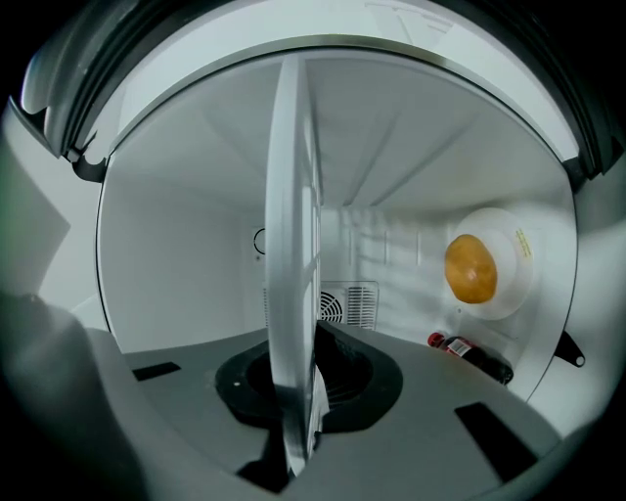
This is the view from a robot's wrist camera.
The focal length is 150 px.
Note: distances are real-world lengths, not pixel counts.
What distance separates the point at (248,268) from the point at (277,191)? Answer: 24.7 cm
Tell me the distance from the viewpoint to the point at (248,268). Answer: 26.3 cm
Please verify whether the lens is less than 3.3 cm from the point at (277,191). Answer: no
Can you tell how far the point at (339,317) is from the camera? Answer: 26.0 cm
